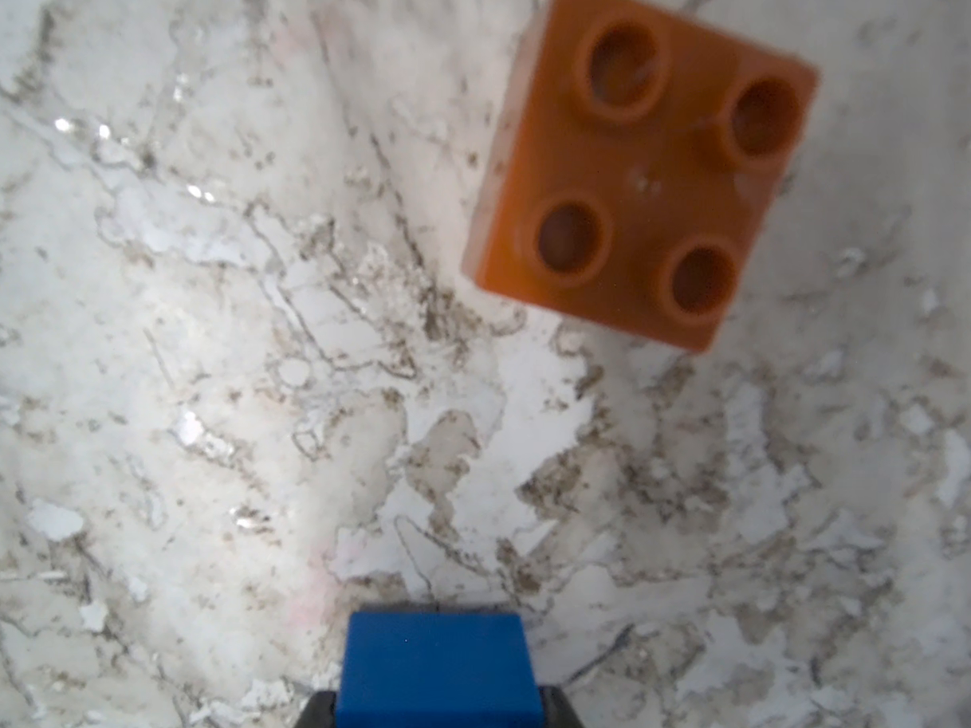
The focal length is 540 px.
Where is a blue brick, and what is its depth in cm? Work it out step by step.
Pixel: (437, 716)
Opposite edges: (336, 706), (541, 709)
Apparent size = √((541 − 336)² + (709 − 706)²) = 205 px
Actual size ≈ 3.1 cm
Depth = focal length × actual size ÷ apparent size = 540 × 3.1 ÷ 205 = 8.2 cm
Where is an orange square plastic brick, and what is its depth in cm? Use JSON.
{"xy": [654, 115], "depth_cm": 6.0}
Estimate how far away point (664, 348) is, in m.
0.088
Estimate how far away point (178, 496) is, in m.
0.092
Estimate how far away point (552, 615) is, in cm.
10.4
